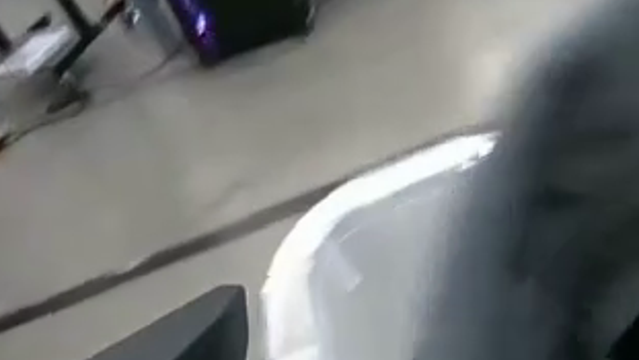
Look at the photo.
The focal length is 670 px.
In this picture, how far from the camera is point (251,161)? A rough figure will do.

2.1 meters

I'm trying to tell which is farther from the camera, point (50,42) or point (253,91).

point (50,42)

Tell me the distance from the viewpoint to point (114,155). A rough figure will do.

2.5 meters

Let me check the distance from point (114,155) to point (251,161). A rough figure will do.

0.6 meters

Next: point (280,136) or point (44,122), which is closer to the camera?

point (280,136)

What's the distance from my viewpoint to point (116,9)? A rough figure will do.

3.2 meters

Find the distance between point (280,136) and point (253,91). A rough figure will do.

0.4 meters

